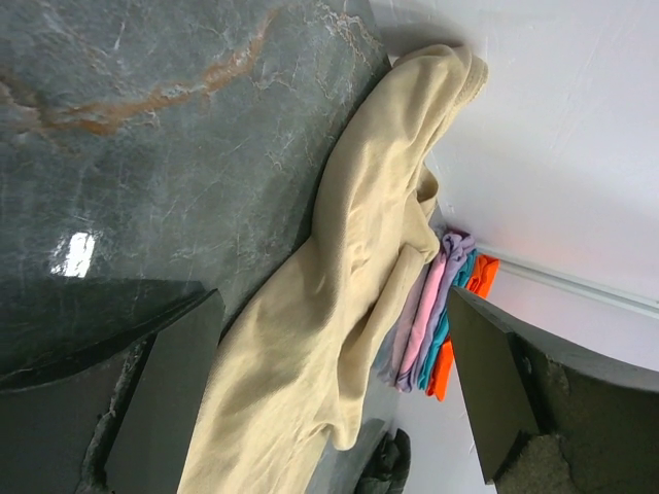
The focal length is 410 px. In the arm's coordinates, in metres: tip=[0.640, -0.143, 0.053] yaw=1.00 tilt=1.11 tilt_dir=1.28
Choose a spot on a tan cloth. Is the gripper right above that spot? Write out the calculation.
Tan cloth: at (286, 386)
Going straight down, the gripper lands at: (246, 268)
Error right in the image ≈ -0.007 m, after correcting for the viewing angle (in raw pixels, the point is right of the landing spot)
Error up in the image ≈ -0.057 m
Image right, in the arm's axes = (cos(yaw), sin(yaw)) = (cos(1.00), sin(1.00)) = (0.540, 0.841)
Image up, in the arm's axes = (-sin(yaw), cos(yaw)) = (-0.841, 0.540)
Move = error right × image right + error up × image up = -0.007 × (0.540, 0.841) + (-0.057) × (-0.841, 0.540) = (0.044, -0.037) m
New position = tip + move = (0.640, -0.143) + (0.044, -0.037) = (0.684, -0.180) m
Length of the move = √(0.044² + (-0.037)²) = 0.057 m
Lined up (within 0.02 m)? 0.057 ≥ 0.02, so no
